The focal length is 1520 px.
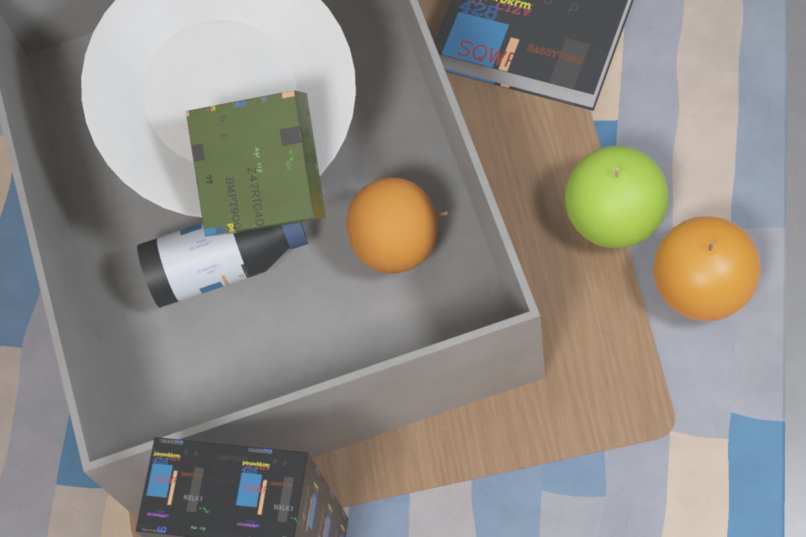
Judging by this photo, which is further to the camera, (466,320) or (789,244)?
(789,244)

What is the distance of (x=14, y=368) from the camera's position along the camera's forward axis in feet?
3.63

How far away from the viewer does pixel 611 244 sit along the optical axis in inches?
41.57

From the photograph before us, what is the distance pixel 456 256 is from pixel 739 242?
0.20 metres

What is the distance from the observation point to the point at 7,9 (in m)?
1.15

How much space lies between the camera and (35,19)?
3.846 ft

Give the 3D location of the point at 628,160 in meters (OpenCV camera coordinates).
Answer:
(0.155, -0.074, 1.043)

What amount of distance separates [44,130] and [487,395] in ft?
1.33

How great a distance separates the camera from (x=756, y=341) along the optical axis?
1051mm

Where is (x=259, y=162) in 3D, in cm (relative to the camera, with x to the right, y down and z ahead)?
(-9.4, -7.0, 99.9)

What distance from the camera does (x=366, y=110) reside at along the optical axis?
1153 millimetres

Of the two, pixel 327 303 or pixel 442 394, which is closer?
pixel 442 394

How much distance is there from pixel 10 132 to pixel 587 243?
0.41 m

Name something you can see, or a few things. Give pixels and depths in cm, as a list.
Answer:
- box [255,164]: 100.0 cm

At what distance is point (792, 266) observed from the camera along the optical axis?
1763 millimetres

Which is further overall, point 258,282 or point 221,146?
point 258,282

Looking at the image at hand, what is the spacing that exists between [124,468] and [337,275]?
228mm

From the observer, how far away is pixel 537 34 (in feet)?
3.73
